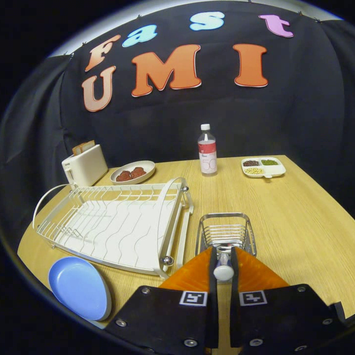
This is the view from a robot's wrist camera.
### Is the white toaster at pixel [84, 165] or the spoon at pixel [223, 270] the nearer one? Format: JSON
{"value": "spoon"}

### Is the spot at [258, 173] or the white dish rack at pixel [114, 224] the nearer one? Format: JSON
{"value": "white dish rack at pixel [114, 224]"}

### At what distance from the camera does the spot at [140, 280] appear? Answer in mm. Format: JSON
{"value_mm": 208}

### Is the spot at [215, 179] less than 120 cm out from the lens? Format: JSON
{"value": true}

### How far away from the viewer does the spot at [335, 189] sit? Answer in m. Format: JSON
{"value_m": 0.576}

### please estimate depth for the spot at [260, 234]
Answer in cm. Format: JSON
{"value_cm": 25.5}

